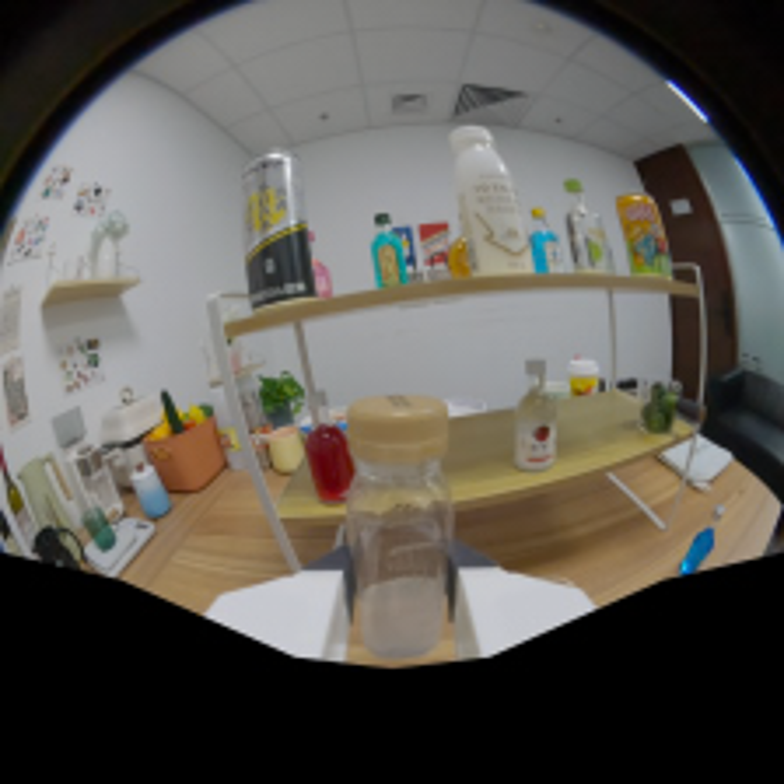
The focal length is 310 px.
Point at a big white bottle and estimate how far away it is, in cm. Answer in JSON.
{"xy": [491, 222], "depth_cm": 19.7}
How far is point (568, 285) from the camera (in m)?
0.19
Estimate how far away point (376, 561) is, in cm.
9.7
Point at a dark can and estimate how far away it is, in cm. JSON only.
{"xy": [278, 264], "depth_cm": 20.0}
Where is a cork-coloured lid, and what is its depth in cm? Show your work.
Position in the image: (393, 428)
Opposite edges: (348, 430), (446, 430)
Size in pixels = 446 - 348 = 98 px
True size ≈ 3.0 cm
Depth = focal length * true size / size in pixels = 310 * 3.0 / 98 = 9.5 cm
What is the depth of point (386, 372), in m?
2.10
